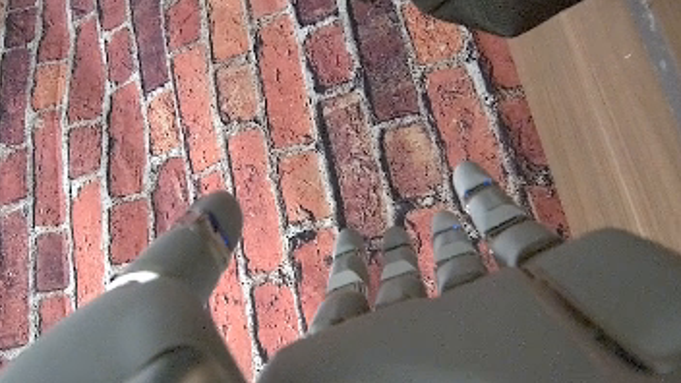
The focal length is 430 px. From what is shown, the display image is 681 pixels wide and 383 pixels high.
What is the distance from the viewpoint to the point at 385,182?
517 mm

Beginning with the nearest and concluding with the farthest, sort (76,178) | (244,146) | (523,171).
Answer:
(523,171)
(244,146)
(76,178)

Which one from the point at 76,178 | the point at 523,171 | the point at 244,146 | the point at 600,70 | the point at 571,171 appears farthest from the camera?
the point at 76,178

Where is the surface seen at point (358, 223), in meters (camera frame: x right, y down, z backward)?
(0.021, 0.035, -0.512)

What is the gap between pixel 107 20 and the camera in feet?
2.380

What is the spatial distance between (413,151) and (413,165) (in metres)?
0.016

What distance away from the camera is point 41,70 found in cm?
73.4

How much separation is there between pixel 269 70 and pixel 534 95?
1.117 feet

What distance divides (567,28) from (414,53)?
0.232 m

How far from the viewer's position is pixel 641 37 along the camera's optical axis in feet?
0.803

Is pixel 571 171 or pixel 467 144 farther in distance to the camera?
pixel 467 144

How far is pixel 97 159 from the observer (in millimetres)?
653

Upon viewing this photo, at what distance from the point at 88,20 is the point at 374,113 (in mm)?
551

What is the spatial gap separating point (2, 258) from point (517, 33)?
752 mm

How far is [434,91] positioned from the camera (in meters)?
0.532

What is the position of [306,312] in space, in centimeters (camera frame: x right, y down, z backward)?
(-4.0, 13.1, -50.5)

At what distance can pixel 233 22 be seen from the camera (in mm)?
640

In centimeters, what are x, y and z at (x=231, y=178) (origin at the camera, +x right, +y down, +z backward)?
(-14.8, -1.5, -57.7)

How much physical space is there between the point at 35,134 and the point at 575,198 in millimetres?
778

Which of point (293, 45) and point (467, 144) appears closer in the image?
point (467, 144)

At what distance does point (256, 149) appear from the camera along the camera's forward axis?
57.3 centimetres

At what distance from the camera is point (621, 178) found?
1.028 ft

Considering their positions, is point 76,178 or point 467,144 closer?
point 467,144
